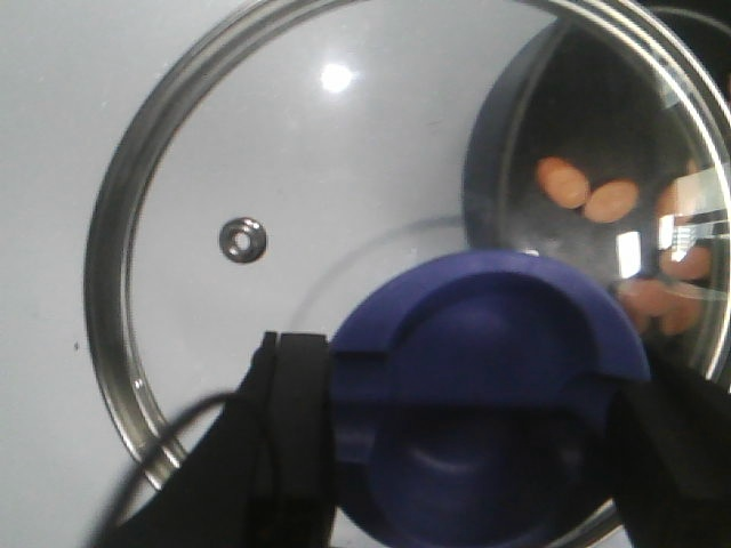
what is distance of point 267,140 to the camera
25.6 centimeters.
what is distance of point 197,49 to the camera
13.3 centimeters.
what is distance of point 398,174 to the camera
26.0 centimeters.
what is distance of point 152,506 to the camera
6.7 centimeters.
